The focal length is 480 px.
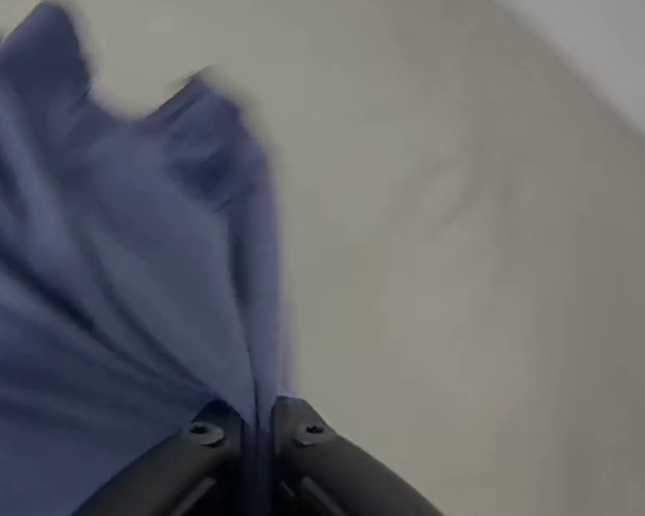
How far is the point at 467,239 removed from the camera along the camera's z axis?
1.315 feet

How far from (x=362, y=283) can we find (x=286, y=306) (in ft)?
0.20

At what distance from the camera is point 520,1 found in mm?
906

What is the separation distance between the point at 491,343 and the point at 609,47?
0.95 metres

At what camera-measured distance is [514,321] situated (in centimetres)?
39.0

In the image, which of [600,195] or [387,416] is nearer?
[387,416]

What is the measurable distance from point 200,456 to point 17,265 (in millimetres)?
132

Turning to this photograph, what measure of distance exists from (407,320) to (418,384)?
4.4 cm

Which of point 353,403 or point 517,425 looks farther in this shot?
point 517,425

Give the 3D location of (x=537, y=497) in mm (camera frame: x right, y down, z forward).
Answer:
(167, 185, 320)

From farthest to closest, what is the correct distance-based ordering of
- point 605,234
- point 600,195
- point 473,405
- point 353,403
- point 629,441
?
point 600,195
point 605,234
point 629,441
point 473,405
point 353,403

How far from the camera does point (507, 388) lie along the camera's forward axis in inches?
13.74

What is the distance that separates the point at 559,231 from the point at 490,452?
0.31 m

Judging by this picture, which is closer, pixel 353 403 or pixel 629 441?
pixel 353 403

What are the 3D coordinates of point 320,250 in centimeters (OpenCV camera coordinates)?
(-0.1, -0.4, 30.6)

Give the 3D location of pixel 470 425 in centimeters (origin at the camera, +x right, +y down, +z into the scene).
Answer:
(10.3, 11.7, 31.2)

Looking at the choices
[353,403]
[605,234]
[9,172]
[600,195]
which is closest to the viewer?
[9,172]

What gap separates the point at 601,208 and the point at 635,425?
1.096ft

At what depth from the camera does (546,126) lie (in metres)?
0.69

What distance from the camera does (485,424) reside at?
1.051 feet

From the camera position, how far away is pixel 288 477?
0.09 meters

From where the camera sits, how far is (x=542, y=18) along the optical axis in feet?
3.03

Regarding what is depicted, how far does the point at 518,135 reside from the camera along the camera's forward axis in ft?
1.94
